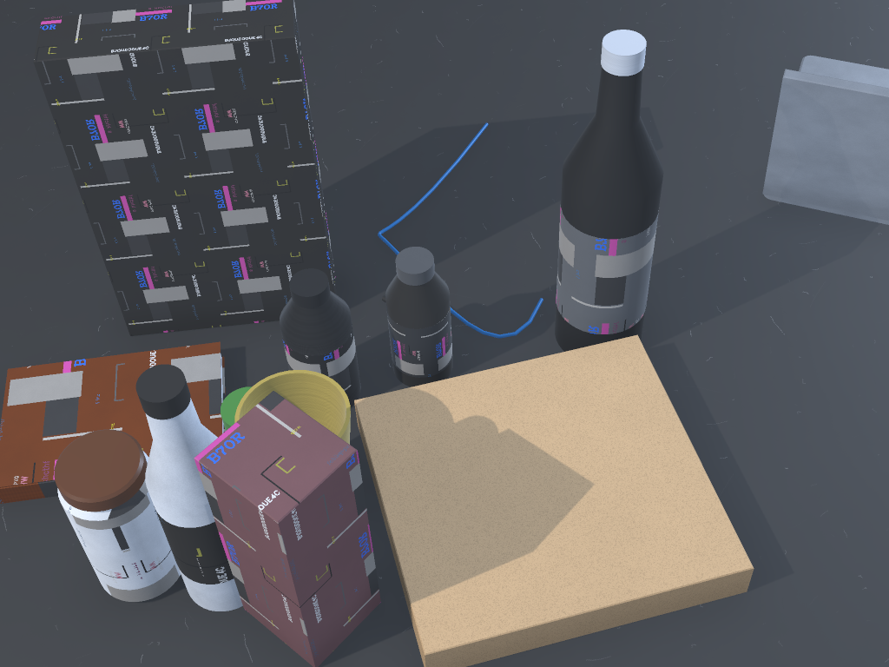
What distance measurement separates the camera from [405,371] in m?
1.010

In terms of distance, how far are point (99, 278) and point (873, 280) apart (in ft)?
2.313

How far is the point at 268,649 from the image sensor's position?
0.870 m

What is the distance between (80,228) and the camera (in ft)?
3.826

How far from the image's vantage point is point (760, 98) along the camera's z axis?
125.8cm

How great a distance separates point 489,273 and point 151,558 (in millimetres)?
411

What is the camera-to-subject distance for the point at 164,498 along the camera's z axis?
786 mm

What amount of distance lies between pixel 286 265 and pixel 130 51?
24.0 centimetres

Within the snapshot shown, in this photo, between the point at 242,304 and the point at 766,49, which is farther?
the point at 766,49

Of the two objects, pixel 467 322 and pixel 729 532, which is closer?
pixel 729 532

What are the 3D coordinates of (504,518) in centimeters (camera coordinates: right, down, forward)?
(4.5, 13.6, 89.4)

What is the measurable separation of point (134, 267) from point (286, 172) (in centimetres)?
16.3

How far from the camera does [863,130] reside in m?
0.997

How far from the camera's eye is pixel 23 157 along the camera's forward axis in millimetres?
1239

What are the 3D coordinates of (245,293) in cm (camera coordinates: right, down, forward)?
(-17.2, -3.5, 104.7)

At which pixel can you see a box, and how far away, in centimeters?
(293, 525), 72.9 centimeters

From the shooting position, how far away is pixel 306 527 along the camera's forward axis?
743mm

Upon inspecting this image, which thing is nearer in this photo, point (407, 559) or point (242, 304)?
point (407, 559)
